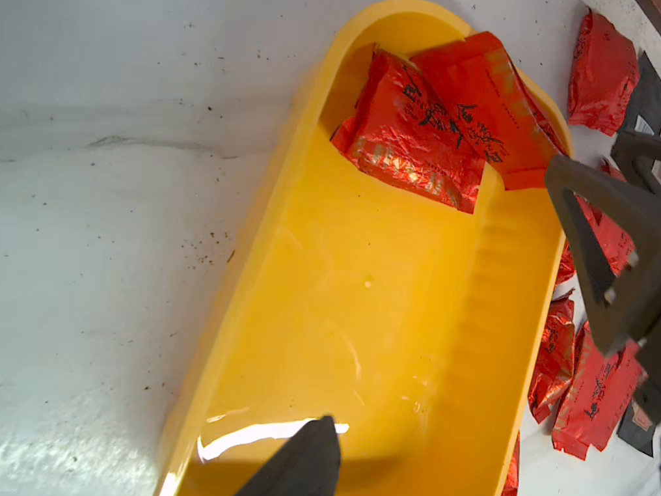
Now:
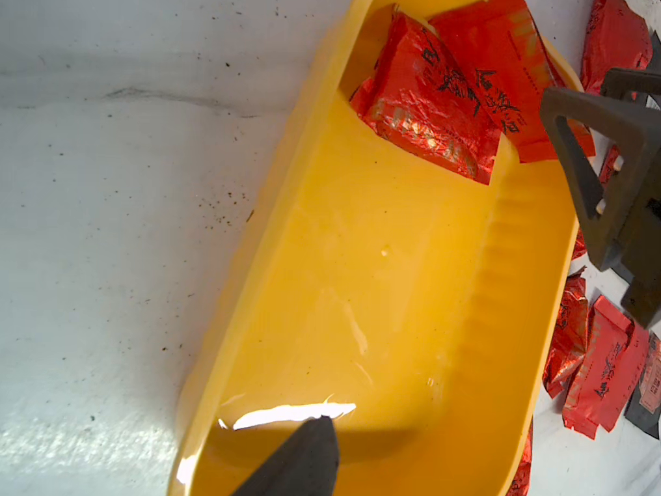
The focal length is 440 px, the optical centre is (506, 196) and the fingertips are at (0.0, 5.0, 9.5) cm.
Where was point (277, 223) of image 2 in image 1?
[256, 259]
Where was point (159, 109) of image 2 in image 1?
[142, 155]
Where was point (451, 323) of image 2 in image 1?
[436, 350]
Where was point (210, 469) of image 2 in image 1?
out of view
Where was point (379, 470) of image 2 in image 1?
out of view
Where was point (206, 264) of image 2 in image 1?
[188, 303]
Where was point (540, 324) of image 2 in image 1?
[523, 352]
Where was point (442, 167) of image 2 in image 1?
[426, 198]
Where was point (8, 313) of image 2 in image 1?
out of view
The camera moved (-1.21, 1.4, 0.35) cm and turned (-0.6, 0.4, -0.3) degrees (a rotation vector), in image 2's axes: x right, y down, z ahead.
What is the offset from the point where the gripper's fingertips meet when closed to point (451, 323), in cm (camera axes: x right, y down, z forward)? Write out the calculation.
Same point in image 1: (436, 350)
Lens distortion: small, but non-square pixels can throw off triangulation
Estimated depth ≈ 28.0 cm
Right of the camera ≈ -3.5 cm
Down from the camera ≈ 7.6 cm
From the fingertips = (right, down, depth) - fingertips = (-3.5, 7.6, 28.0) - (0.0, 5.0, 9.5) = (-3.5, 2.6, 18.5) cm
Between the fingers? no
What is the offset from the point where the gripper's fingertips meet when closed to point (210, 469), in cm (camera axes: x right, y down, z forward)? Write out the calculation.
Same point in image 1: out of view, so can't triangulate
Estimated depth ≈ 18.2 cm
Right of the camera ≈ -12.3 cm
Down from the camera ≈ 10.6 cm
From the fingertips = (right, down, depth) - fingertips = (-12.3, 10.6, 18.2) - (0.0, 5.0, 9.5) = (-12.3, 5.6, 8.7) cm
Between the fingers? no
